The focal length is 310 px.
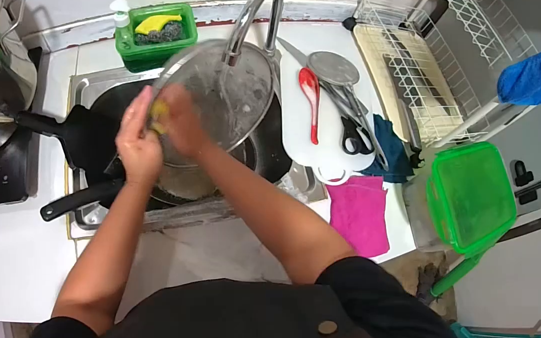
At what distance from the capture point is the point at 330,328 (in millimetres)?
225

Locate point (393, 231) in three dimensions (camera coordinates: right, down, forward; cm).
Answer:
(24.4, 12.1, 56.1)

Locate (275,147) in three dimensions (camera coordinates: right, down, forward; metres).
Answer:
(0.011, -0.050, 0.704)

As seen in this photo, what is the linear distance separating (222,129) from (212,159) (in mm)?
152

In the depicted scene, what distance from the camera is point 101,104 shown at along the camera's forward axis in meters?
0.535

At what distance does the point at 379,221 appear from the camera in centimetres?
55.7

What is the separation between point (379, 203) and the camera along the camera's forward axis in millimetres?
572

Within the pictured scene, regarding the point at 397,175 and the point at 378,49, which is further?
the point at 378,49

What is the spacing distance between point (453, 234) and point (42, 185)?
72.1 centimetres

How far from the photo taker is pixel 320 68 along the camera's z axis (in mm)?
615

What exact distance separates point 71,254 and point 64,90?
34.1 cm

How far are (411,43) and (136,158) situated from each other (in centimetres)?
79.6

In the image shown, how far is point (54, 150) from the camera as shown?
46.7 cm

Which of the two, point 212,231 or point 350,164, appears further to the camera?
point 350,164

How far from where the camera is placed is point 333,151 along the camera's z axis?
582 millimetres

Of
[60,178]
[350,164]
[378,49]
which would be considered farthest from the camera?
[378,49]

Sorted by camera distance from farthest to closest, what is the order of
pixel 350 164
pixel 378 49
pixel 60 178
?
pixel 378 49 → pixel 350 164 → pixel 60 178

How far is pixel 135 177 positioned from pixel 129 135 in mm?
59

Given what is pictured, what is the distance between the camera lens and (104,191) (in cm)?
50.1

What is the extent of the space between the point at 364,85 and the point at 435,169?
275 millimetres

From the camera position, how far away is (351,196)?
559 mm

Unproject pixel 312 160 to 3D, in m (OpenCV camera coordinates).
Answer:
(0.080, -0.016, 0.575)

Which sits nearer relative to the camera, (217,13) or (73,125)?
(73,125)
